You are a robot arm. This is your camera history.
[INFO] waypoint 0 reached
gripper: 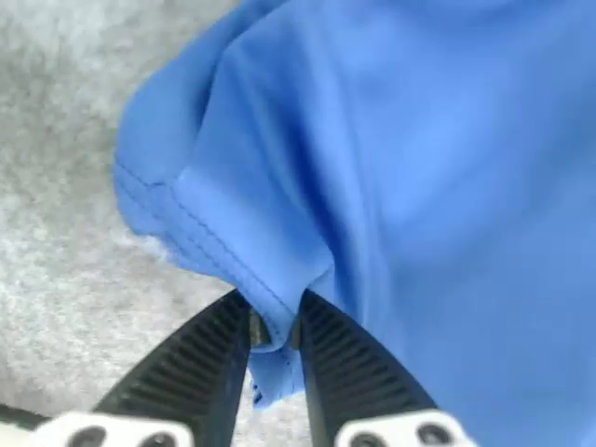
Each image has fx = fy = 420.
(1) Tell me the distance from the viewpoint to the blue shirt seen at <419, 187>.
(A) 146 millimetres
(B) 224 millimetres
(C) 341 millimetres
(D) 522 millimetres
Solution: (A) 146 millimetres
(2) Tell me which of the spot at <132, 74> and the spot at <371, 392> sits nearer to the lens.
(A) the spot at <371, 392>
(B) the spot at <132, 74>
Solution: (A) the spot at <371, 392>
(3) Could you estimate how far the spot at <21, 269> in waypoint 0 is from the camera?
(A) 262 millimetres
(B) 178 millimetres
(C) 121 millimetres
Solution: (B) 178 millimetres
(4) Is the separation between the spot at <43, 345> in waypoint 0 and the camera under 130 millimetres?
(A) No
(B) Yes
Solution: (A) No
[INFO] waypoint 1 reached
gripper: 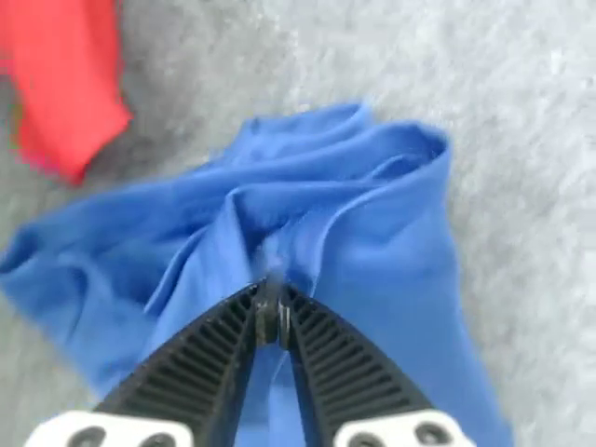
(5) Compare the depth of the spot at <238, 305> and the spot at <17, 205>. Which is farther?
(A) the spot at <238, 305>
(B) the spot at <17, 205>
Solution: (B) the spot at <17, 205>
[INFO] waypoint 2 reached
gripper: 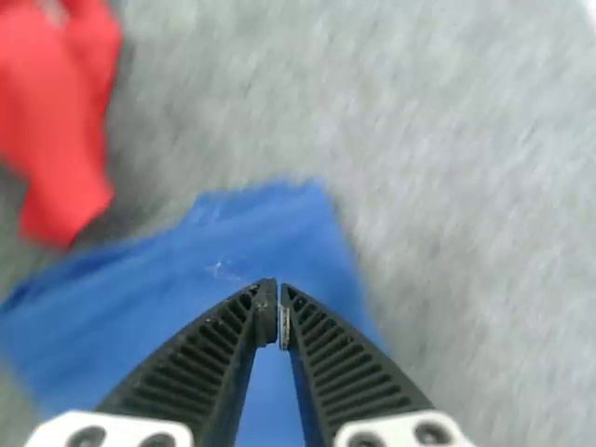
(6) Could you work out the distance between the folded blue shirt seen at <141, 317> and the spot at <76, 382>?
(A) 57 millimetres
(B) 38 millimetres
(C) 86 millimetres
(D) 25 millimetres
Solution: (B) 38 millimetres
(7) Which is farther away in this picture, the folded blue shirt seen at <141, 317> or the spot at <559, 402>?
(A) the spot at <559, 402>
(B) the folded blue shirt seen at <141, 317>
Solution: (A) the spot at <559, 402>
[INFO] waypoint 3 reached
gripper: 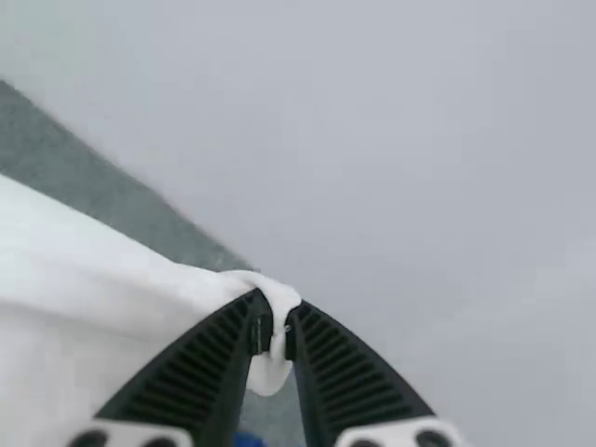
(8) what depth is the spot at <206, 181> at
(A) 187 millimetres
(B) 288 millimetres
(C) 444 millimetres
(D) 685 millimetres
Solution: (C) 444 millimetres
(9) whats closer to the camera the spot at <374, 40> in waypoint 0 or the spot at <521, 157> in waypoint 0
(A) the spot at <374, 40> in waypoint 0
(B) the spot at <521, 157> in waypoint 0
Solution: (A) the spot at <374, 40> in waypoint 0
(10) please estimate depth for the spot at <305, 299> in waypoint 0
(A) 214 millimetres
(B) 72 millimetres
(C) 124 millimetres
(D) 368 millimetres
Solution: (C) 124 millimetres
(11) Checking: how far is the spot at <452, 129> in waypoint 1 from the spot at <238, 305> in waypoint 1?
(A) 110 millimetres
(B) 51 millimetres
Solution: (A) 110 millimetres
